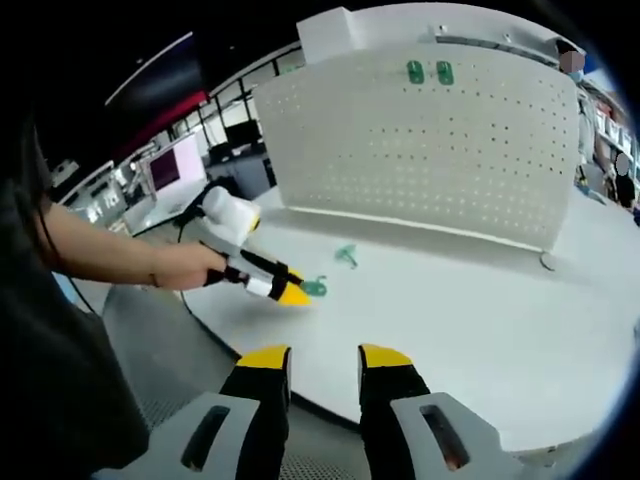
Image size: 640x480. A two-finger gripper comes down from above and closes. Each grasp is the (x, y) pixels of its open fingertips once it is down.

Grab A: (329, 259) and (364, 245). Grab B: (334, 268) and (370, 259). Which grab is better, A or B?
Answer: A

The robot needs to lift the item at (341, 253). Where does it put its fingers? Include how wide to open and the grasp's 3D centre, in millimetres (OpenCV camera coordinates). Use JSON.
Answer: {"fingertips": [[330, 258], [365, 247]], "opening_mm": 71, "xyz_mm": [46, 10, 399]}

